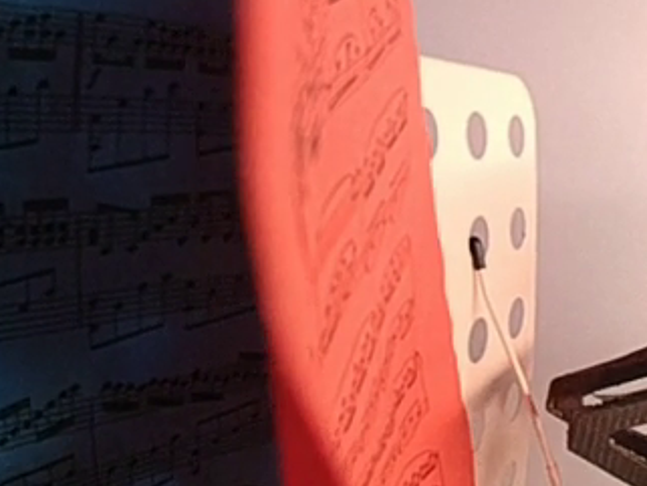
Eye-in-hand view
Which would the camera see as farther away: the spot at pixel (585, 107) or the spot at pixel (198, 1)?
(A) the spot at pixel (198, 1)
(B) the spot at pixel (585, 107)
Answer: B
Which object, the spot at pixel (61, 33) or the spot at pixel (138, 442), has more distance to the camera?
(A) the spot at pixel (138, 442)
(B) the spot at pixel (61, 33)
Answer: A
I want to know how far the spot at pixel (134, 3) is from the camera.
(A) 12.6 centimeters
(B) 20.0 centimeters
Answer: A
distance from camera to the spot at pixel (125, 152)?
(A) 12.9 centimeters
(B) 3.0 centimeters
(C) 6.2 centimeters
(D) 26.8 centimeters
Answer: A
Tell me how far into the scene the spot at pixel (87, 378) sits, measured from the camera.
(A) 13.0 centimeters
(B) 50.5 centimeters
(C) 25.6 centimeters
(D) 99.6 centimeters
Answer: A
